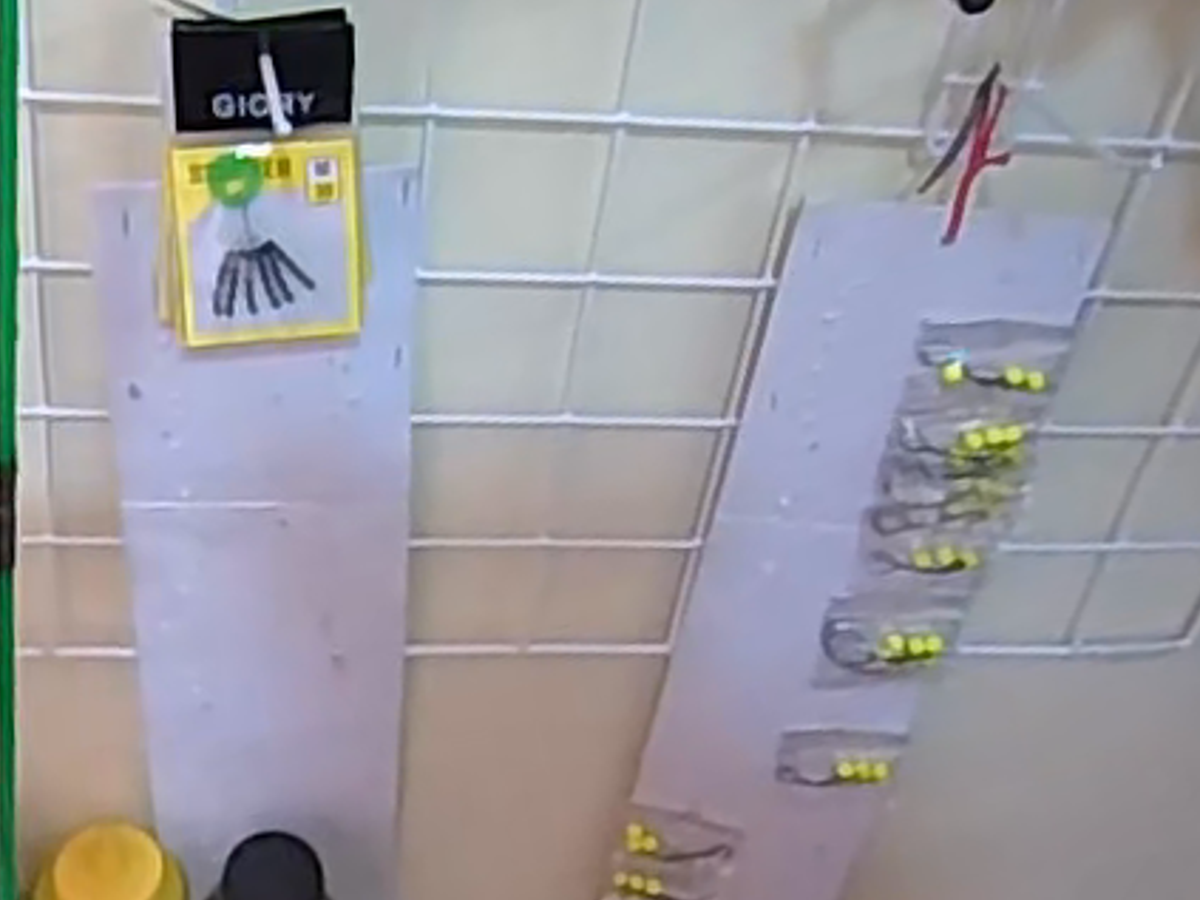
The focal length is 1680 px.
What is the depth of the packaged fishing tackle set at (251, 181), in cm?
47.7
